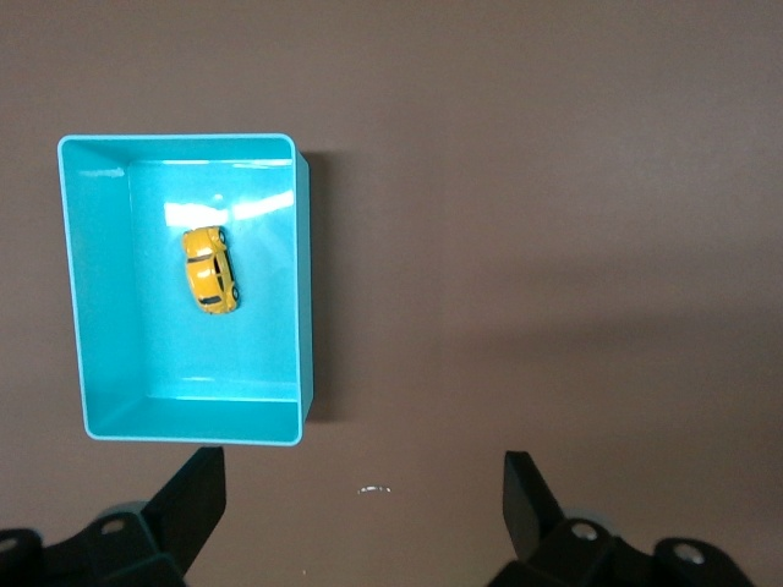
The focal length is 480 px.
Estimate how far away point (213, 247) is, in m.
0.552
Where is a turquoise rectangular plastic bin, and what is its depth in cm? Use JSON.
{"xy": [302, 281], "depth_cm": 52.6}
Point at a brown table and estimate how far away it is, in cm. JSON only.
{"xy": [551, 220], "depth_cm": 55.8}
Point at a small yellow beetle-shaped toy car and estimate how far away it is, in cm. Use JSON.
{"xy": [209, 269], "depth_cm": 54.7}
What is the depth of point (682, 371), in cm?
57.9
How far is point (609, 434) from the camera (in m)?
0.595
